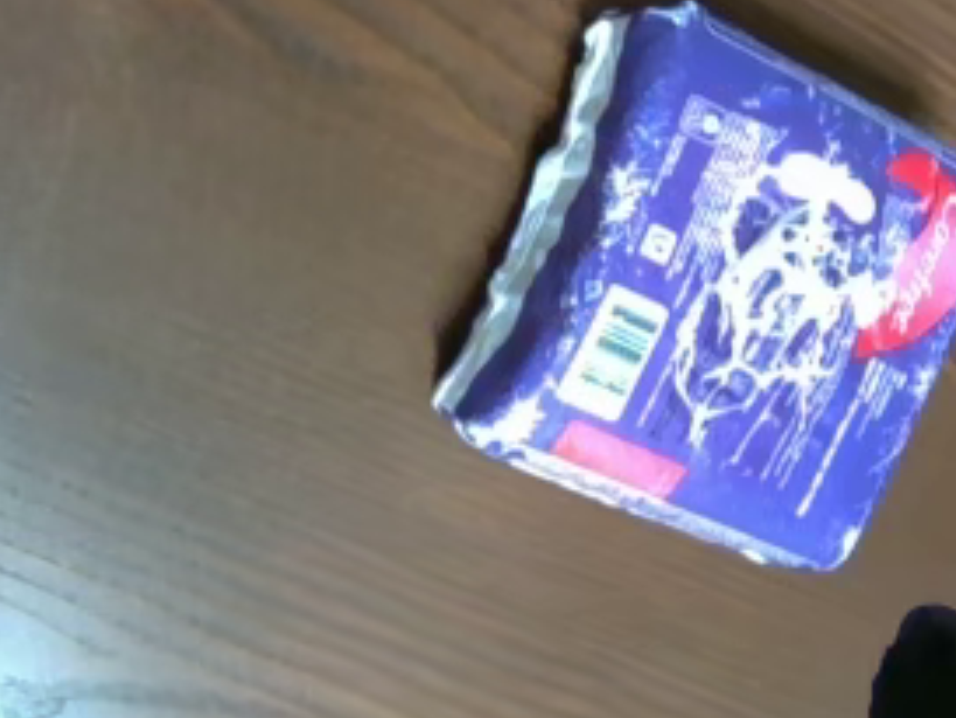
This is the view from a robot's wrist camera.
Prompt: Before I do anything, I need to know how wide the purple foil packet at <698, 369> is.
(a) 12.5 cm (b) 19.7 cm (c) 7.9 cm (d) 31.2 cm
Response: (a)

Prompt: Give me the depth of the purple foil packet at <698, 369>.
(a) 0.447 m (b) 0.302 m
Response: (b)

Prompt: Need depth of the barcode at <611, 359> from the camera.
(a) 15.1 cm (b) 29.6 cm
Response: (b)

